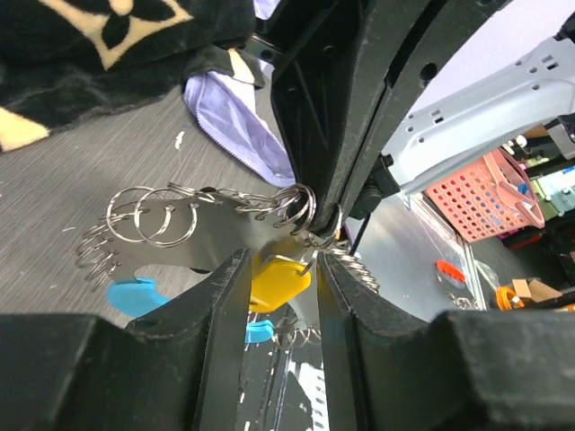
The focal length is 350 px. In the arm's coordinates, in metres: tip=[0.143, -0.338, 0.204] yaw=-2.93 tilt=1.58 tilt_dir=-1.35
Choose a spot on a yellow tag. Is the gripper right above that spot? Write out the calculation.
Yellow tag: at (278, 283)
Spot straight below the gripper: (125, 365)
Error right in the picture ≈ 0.015 m
Error up in the picture ≈ 0.002 m
Picture right, in the arm's axes = (cos(yaw), sin(yaw)) = (cos(-2.93), sin(-2.93)) = (-0.978, -0.210)
Picture up, in the arm's axes = (-sin(yaw), cos(yaw)) = (0.210, -0.978)
Move = error right · picture right + error up · picture up = 0.015 · (-0.978, -0.210) + 0.002 · (0.210, -0.978) = (-0.014, -0.005) m
Goal = tip + move = (0.143, -0.338) + (-0.014, -0.005) = (0.129, -0.343) m
Distance to move = √((-0.014)² + (-0.005)²) = 0.015 m
Lined up (within 0.02 m)? 0.015 < 0.02, so yes
